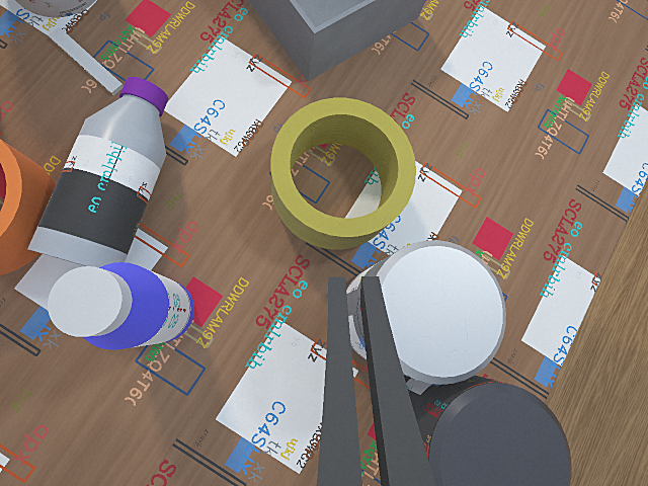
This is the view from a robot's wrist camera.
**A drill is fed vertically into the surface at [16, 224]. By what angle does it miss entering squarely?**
89 degrees

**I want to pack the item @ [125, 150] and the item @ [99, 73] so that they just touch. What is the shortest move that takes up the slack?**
0.025 metres

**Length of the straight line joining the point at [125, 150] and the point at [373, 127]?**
0.168 metres

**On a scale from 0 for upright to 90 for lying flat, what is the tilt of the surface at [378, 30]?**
0 degrees

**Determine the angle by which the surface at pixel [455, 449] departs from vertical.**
90 degrees

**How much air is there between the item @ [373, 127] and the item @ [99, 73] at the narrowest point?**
0.135 metres

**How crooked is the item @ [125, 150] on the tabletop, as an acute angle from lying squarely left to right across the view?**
74 degrees

